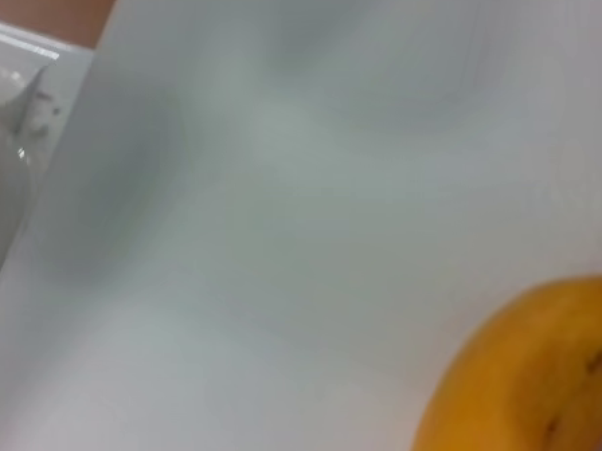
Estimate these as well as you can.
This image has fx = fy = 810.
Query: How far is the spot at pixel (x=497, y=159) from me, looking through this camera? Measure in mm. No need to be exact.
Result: Approximately 233mm
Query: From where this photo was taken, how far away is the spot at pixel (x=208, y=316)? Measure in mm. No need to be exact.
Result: Approximately 221mm
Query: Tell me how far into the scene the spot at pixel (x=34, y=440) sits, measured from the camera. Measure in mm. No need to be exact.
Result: Approximately 213mm
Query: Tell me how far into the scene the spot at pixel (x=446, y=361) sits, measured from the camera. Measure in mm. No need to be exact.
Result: Approximately 221mm
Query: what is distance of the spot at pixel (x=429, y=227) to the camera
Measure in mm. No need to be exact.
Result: Approximately 228mm
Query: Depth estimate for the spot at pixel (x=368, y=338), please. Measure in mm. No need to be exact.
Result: Approximately 222mm
